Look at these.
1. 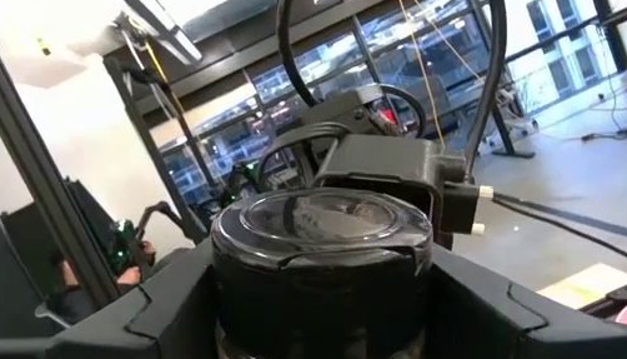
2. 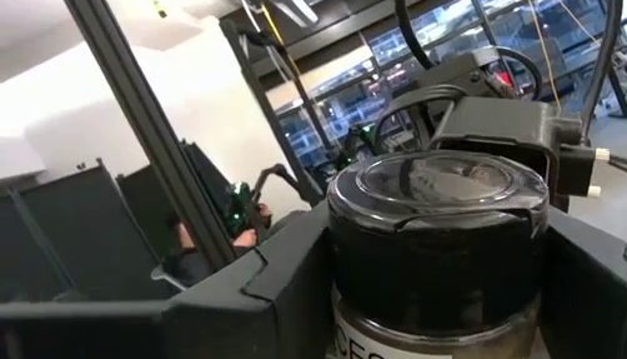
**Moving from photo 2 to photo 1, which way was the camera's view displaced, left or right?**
Right

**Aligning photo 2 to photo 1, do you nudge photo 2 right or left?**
Left

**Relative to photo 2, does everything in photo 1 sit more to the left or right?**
Left

